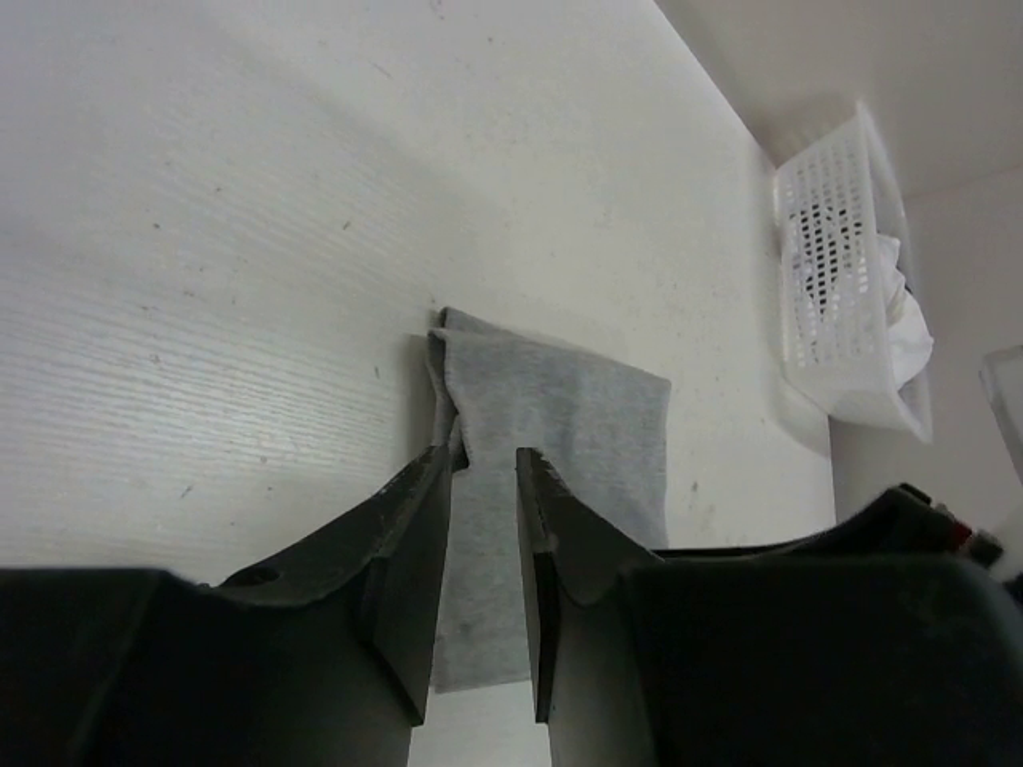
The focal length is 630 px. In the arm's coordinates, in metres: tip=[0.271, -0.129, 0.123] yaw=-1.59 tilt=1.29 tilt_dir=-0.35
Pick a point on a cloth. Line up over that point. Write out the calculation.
Cloth: at (509, 390)
Where the gripper would land: (252, 493)
Error right in the picture ≈ 0.115 m
Error up in the picture ≈ 0.057 m
Picture right, in the arm's axes = (cos(yaw), sin(yaw)) = (cos(-1.59), sin(-1.59)) = (-0.019, -1.000)
Picture up, in the arm's axes = (-sin(yaw), cos(yaw)) = (1.000, -0.019)
Move = error right × picture right + error up × picture up = 0.115 × (-0.019, -1.000) + 0.057 × (1.000, -0.019) = (0.055, -0.116) m
Target = tip + move = (0.271, -0.129) + (0.055, -0.116) = (0.326, -0.245) m
Distance to move = √(0.055² + (-0.116)²) = 0.128 m
Lined up already (within 0.02 m)? 0.128 ≥ 0.02, so no
